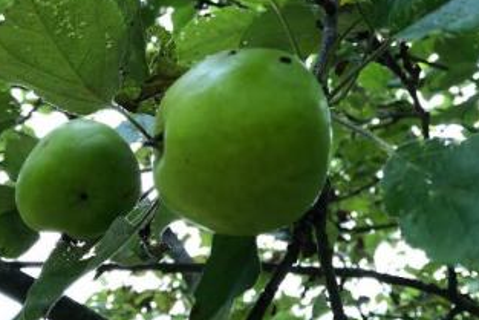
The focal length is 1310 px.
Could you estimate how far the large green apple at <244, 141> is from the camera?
It's roughly 17.7 in from the lens.

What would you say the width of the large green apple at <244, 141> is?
That'd be about 2.6 in.

